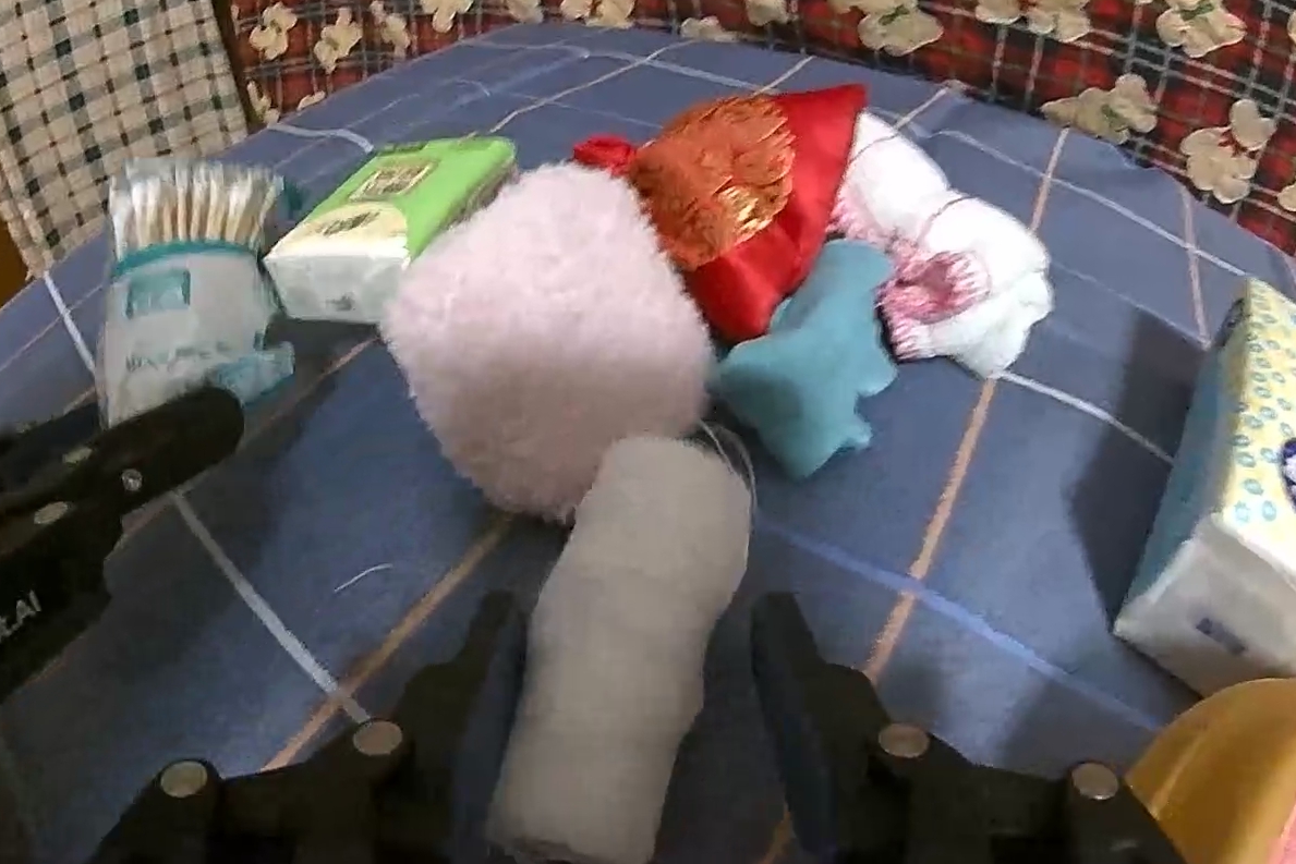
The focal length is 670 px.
Prompt: Tell me how far into the scene the white fluffy roll sits, measured from the camera. I need it in centimeters.
Response: 10.8 cm

Prompt: So which is further, the pink fluffy puff or the green tissue pack?
Response: The green tissue pack

Prompt: Is the white fluffy roll's width under 8 cm? Answer yes or no.
Response: Yes

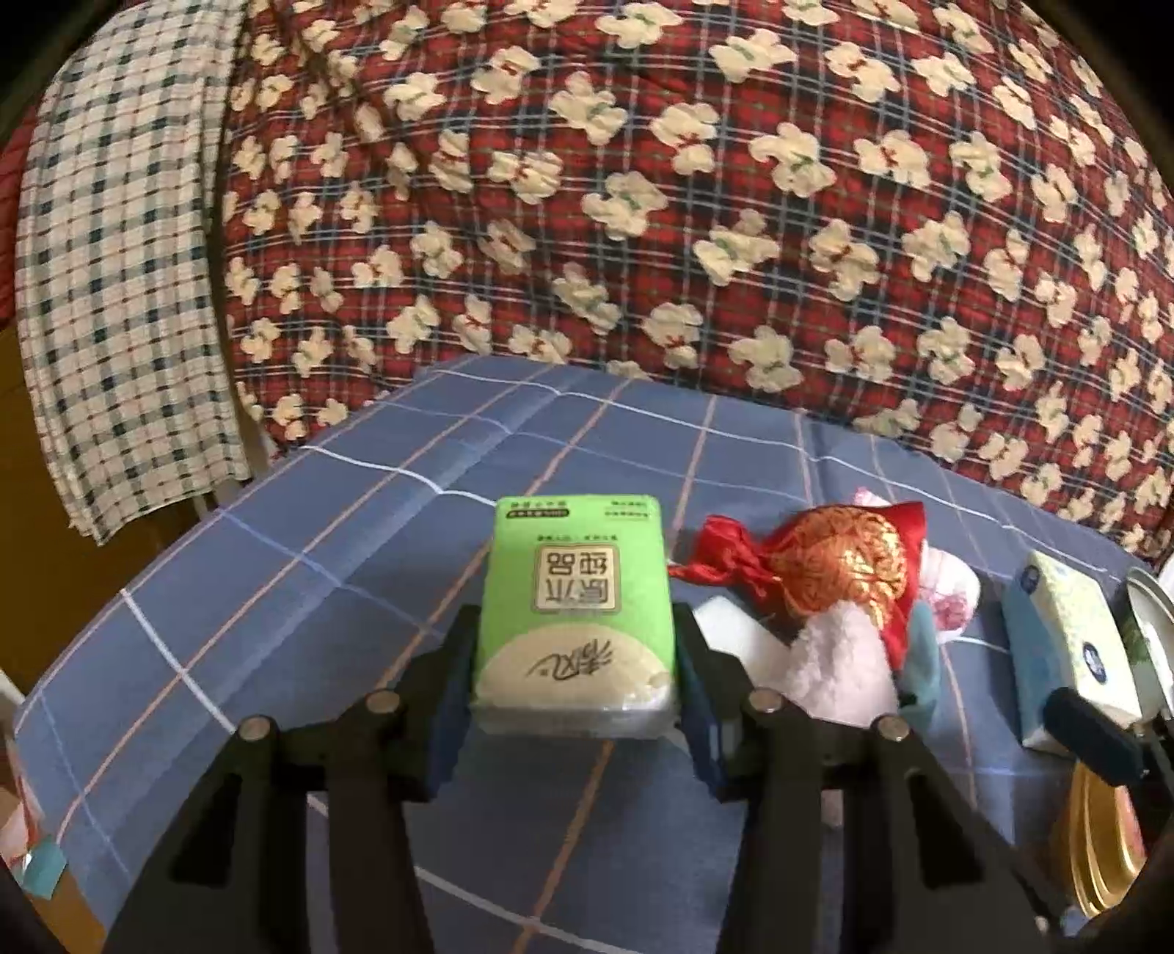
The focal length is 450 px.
Prompt: Tell me how far into the scene the worktop sits, measured from the camera. I need it in centimeters.
Response: 19.2 cm

Prompt: Is the green tissue pack's width under 6.9 cm? Answer yes or no.
Response: Yes

